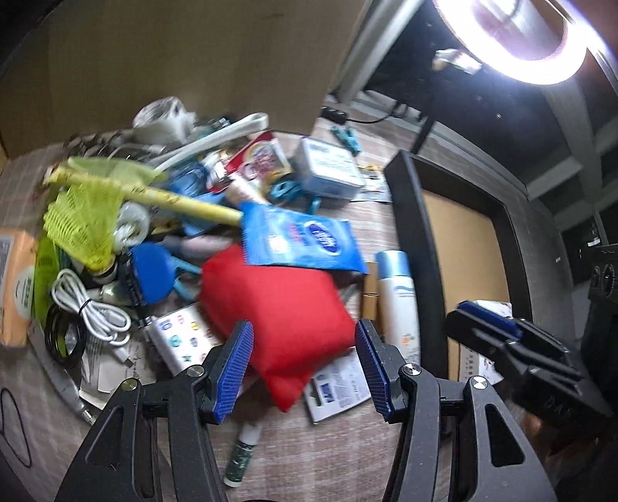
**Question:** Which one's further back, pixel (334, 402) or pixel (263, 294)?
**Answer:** Pixel (334, 402) is the farther one.

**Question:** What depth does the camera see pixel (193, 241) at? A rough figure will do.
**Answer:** It's 18 centimeters away.

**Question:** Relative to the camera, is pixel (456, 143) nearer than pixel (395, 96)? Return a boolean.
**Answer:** False

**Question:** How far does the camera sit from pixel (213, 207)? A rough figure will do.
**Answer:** It's roughly 18 centimeters from the lens.

